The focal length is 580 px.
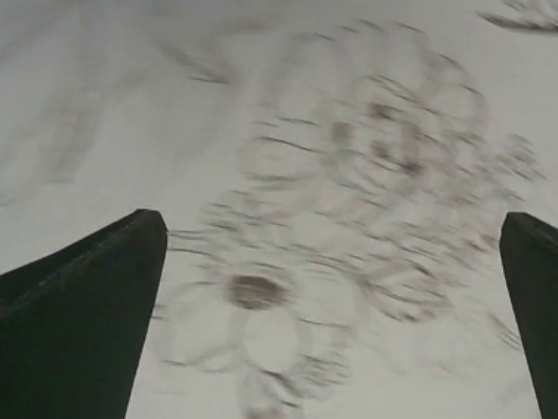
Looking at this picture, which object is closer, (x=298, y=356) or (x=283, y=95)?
(x=283, y=95)

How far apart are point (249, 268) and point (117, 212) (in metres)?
0.057

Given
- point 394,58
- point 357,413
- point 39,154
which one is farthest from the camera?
point 357,413

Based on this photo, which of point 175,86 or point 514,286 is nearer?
point 514,286

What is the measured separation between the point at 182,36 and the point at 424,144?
0.113m

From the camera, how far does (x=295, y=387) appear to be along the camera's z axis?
0.262 m

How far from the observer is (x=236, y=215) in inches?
9.46

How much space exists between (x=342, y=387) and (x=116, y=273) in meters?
0.169

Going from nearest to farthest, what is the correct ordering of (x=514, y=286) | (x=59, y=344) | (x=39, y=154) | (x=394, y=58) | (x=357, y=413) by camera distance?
(x=59, y=344) < (x=514, y=286) < (x=39, y=154) < (x=394, y=58) < (x=357, y=413)

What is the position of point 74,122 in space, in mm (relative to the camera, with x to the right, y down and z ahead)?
(-75, -33, 220)

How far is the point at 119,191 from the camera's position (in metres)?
0.228

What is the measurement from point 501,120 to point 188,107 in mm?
142

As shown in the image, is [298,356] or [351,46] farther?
[298,356]

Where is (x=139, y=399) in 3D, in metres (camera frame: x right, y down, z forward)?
(-0.055, 0.075, 0.247)

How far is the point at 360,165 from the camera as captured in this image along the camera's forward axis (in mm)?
248

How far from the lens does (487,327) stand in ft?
0.916

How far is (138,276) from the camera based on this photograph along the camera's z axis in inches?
5.43

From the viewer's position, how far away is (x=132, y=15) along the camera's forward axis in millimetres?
216

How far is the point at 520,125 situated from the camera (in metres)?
0.262

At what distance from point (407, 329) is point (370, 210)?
0.197ft

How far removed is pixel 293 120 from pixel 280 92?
0.013 meters

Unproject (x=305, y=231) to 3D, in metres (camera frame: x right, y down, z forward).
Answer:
(0.012, 0.009, 0.248)

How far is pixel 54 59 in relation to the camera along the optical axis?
0.701ft
